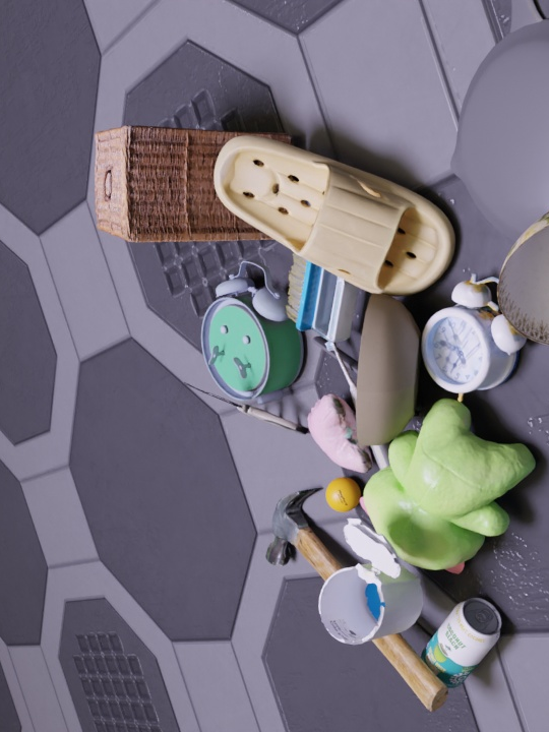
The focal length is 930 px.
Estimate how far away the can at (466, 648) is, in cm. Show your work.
Edges: (493, 605), (435, 674)
True span across the view ≈ 9.6 cm
Apparent span = √((493 - 435)² + (674 - 605)²) = 90 px
Depth = focal length · true span / apparent span = 930 · 9.6 / 90 = 99.2 cm
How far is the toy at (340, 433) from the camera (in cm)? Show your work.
Edges: (328, 393), (358, 473)
True span across the view ≈ 9.5 cm
Apparent span = √((358 - 328)² + (473 - 393)²) = 85 px
Depth = focal length · true span / apparent span = 930 · 9.5 / 85 = 103.9 cm
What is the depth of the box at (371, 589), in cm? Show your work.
Edges: (358, 518), (358, 645)
True span across the view ≈ 12.6 cm
Apparent span = 645 - 518 = 127 px
Depth = focal length · true span / apparent span = 930 · 12.6 / 127 = 92.3 cm
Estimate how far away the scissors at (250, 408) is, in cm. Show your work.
Edges: (189, 388), (307, 429)
True span across the view ≈ 14.5 cm
Apparent span = √((307 - 189)² + (429 - 388)²) = 125 px
Depth = focal length · true span / apparent span = 930 · 14.5 / 125 = 107.9 cm
